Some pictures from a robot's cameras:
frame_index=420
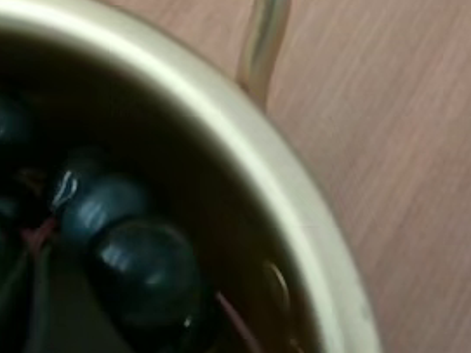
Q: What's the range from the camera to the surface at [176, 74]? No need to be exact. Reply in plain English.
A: The surface at [176, 74] is at a depth of 12 centimetres.
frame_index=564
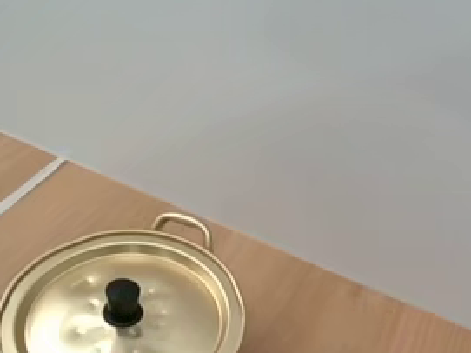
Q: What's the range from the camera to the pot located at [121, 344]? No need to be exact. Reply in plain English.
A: The pot located at [121, 344] appears at a camera distance of 46 centimetres.
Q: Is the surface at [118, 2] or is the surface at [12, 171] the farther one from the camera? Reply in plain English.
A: Between the surface at [118, 2] and the surface at [12, 171], the object deeper in the scene is the surface at [12, 171].
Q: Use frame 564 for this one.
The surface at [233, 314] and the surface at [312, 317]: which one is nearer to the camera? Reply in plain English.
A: Between the surface at [312, 317] and the surface at [233, 314], the nearer to the camera turns out to be the surface at [233, 314].
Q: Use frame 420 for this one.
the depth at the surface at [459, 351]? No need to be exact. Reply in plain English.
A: The distance between the lens and the surface at [459, 351] is 20 centimetres.
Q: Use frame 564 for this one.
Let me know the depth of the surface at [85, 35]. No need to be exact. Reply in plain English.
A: The surface at [85, 35] has a depth from the camera of 63 centimetres.
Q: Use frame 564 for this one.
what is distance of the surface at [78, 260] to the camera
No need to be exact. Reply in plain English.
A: The surface at [78, 260] appears at a camera distance of 52 centimetres.
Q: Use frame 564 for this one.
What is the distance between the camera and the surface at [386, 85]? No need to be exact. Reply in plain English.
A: The distance from the camera to the surface at [386, 85] is 51 centimetres.
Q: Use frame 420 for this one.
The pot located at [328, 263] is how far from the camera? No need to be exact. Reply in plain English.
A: The image puts the pot located at [328, 263] at a depth of 12 centimetres.
